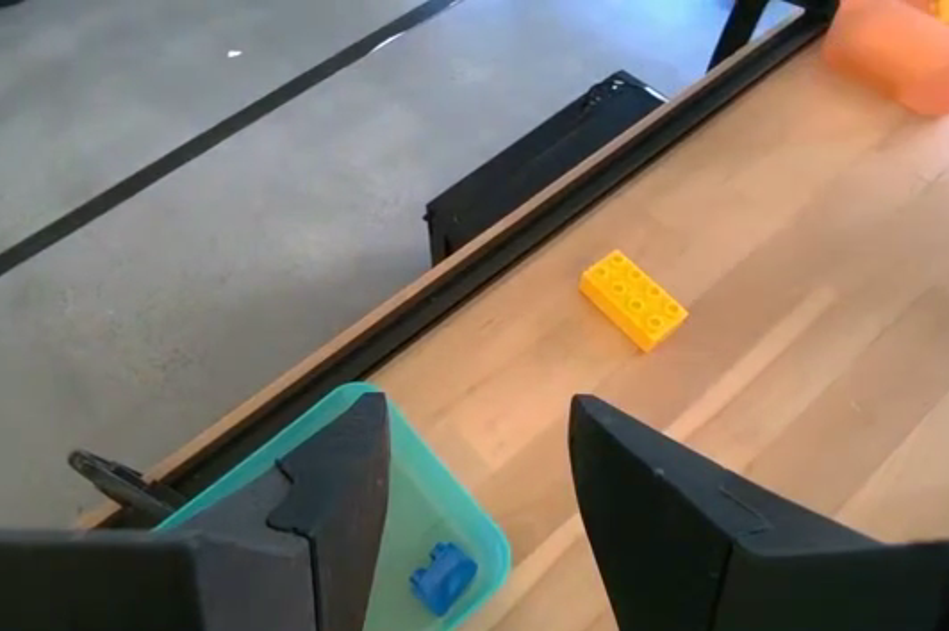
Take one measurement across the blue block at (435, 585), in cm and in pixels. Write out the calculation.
Physical size ≈ 3.4 cm
Endpoints: (421, 605), (463, 550)
Apparent size = √((463 − 421)² + (605 − 550)²) = 69 px
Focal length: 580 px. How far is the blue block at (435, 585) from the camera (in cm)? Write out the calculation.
Distance from the camera = focal length × physical size ÷ apparent size = 580 × 3.4 ÷ 69 = 28.6 cm
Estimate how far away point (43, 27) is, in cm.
191.2
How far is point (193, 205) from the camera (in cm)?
150.1
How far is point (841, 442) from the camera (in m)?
0.344
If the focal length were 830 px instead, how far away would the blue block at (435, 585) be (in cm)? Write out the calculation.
Distance from the camera = focal length × physical size ÷ apparent size = 830 × 3.4 ÷ 69 = 40.9 cm
